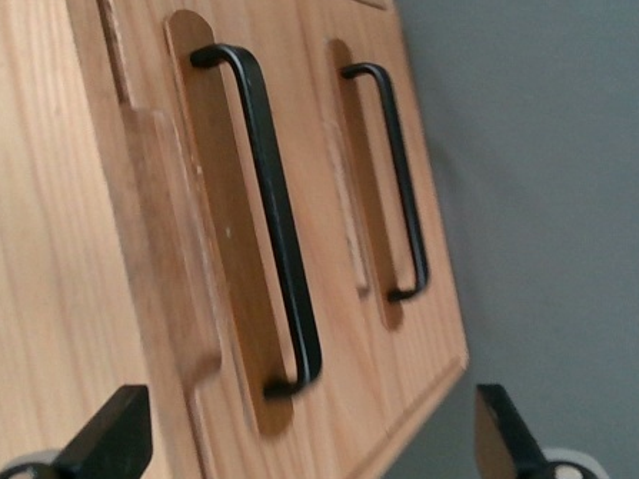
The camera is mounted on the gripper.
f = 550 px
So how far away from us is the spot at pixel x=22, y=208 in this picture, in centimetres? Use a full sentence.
The z-distance from the camera to the spot at pixel x=22, y=208 is 23.7 cm.

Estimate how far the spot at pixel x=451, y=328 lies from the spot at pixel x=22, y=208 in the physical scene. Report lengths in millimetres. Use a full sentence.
A straight line from the spot at pixel x=22, y=208 to the spot at pixel x=451, y=328 would be 346 mm long.

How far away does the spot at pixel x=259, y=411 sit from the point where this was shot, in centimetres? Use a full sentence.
Measured from the camera, the spot at pixel x=259, y=411 is 26.3 cm away.

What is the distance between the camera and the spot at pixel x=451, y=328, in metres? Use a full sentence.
Measured from the camera, the spot at pixel x=451, y=328 is 0.471 m away.

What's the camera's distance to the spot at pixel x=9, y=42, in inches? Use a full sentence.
The distance between the lens and the spot at pixel x=9, y=42 is 8.9 in.

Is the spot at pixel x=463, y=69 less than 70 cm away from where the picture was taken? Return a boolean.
true

